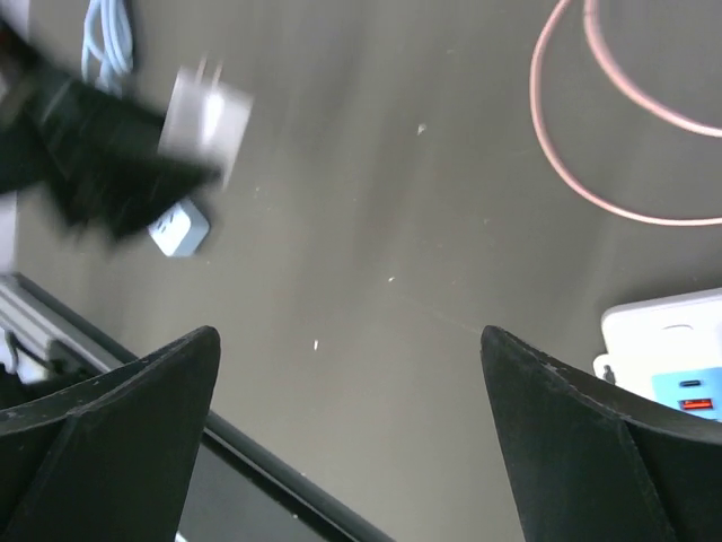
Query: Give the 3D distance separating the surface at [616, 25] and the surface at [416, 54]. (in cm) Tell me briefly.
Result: The distance separating the surface at [616, 25] and the surface at [416, 54] is roughly 11.9 centimeters.
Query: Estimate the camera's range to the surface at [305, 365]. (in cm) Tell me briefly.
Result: The distance from the camera to the surface at [305, 365] is 37.1 centimeters.
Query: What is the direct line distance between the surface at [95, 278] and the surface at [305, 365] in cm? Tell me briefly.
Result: Between the surface at [95, 278] and the surface at [305, 365], the distance is 32.6 centimeters.
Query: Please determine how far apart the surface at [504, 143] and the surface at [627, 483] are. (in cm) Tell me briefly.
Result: The distance from the surface at [504, 143] to the surface at [627, 483] is 23.9 centimeters.
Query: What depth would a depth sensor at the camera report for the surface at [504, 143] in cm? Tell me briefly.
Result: The surface at [504, 143] appears at a camera distance of 27.4 centimeters.
